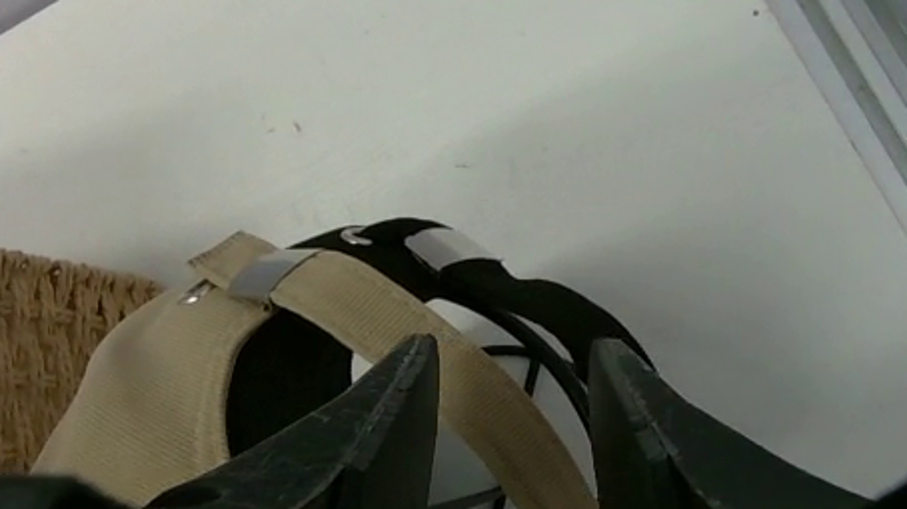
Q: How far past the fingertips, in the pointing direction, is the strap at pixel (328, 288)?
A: 2.1 cm
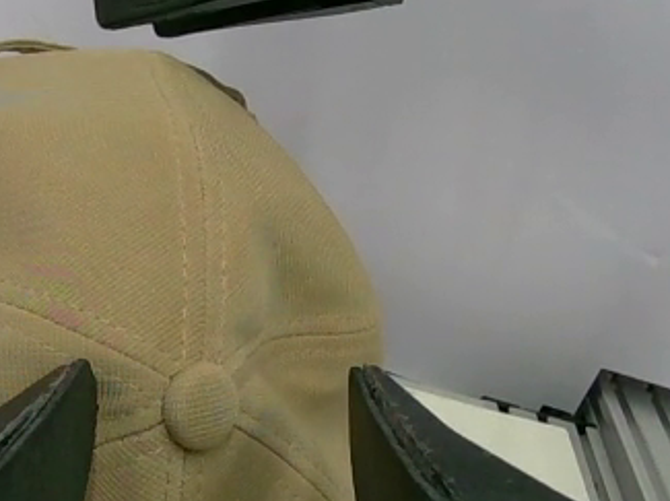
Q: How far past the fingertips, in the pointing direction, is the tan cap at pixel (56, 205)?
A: 3.5 cm
